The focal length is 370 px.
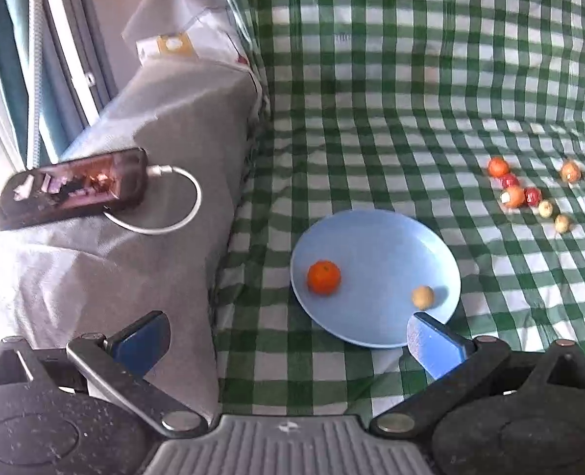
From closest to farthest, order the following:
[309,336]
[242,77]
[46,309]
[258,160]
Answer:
[46,309], [309,336], [242,77], [258,160]

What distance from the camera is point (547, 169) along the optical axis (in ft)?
1.806

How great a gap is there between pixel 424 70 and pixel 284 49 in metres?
0.276

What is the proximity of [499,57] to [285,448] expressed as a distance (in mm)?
792

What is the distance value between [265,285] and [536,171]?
1.706 feet

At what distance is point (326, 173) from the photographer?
551 mm

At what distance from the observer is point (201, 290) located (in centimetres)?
31.0

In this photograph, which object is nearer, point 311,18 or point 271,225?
point 271,225

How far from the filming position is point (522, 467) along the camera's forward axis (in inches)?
1.66

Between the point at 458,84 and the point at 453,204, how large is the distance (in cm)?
30.8

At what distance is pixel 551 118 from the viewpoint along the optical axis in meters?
0.634

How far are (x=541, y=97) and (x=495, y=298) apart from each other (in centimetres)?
53.5

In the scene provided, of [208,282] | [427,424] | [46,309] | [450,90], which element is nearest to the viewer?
[427,424]

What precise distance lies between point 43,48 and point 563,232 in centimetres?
104.0

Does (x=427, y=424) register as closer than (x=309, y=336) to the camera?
Yes

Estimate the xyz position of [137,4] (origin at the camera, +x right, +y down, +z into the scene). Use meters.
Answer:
(-0.400, -0.599, 0.739)

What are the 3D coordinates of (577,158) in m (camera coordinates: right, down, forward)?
(0.583, -0.155, 0.565)

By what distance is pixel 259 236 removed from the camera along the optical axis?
46.0 cm

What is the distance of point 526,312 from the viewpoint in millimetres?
367

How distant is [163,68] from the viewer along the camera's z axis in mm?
460

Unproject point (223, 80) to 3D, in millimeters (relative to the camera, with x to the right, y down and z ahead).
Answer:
(-99, -223, 478)

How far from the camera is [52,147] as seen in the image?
2.301 ft

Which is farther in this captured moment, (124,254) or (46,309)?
(124,254)
